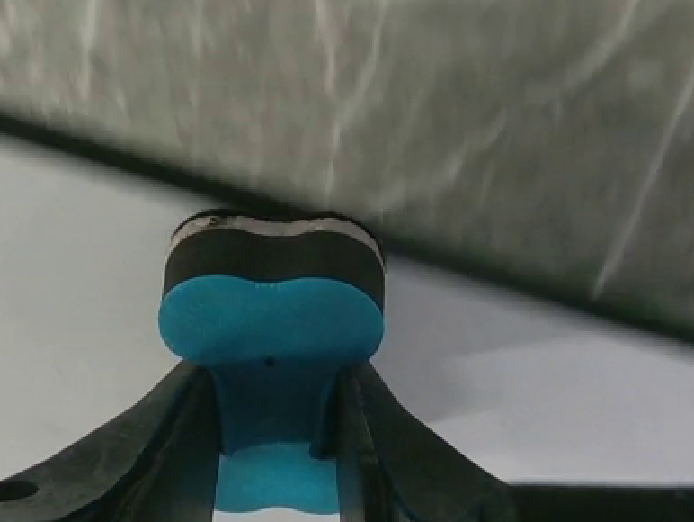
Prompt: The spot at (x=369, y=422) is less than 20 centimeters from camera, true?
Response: yes

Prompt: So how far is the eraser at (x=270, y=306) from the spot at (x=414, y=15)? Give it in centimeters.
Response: approx. 14.9 centimeters

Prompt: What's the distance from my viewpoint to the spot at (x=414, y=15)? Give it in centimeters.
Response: approx. 22.9 centimeters

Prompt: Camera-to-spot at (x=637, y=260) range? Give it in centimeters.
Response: approx. 21.3 centimeters

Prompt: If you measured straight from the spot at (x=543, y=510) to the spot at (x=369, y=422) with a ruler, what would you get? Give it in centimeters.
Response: approx. 6.6 centimeters

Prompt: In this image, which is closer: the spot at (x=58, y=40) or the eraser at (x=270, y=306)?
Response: the eraser at (x=270, y=306)

